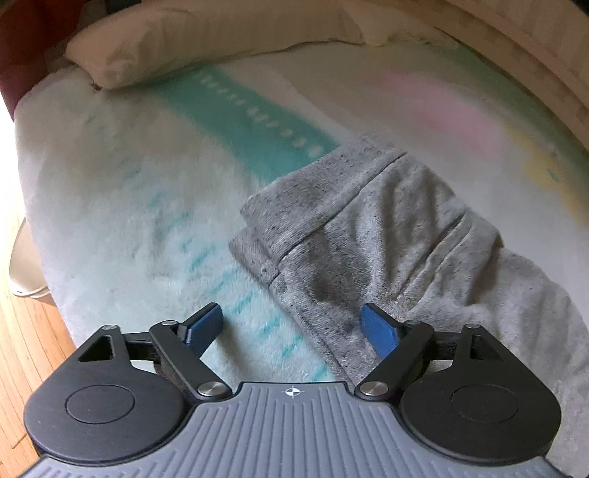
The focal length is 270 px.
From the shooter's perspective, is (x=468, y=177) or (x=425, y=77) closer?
(x=468, y=177)

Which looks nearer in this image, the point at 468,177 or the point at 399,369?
the point at 399,369

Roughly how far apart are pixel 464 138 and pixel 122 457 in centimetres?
50.7

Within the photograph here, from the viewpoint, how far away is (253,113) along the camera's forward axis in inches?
11.39

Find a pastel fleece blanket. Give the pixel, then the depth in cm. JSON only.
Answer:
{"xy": [129, 191], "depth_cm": 21.0}

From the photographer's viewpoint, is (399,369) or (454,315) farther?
(454,315)

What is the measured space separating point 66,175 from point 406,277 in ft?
1.088

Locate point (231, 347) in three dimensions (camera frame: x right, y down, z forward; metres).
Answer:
(-0.039, 0.060, 0.163)

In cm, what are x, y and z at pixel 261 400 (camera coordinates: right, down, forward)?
(-0.8, 3.6, 5.9)

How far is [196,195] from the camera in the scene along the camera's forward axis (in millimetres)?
219

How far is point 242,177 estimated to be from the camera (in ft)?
0.774

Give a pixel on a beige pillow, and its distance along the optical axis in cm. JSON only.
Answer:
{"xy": [206, 40], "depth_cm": 31.4}

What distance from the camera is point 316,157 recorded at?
0.861ft

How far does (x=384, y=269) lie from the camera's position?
169 mm

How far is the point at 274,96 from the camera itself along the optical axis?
1.039ft

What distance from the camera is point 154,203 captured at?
20.8 cm

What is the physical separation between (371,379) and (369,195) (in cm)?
14.1

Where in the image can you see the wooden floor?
(22,331)

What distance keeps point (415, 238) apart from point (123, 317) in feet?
0.687

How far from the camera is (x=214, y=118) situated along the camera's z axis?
0.906 ft
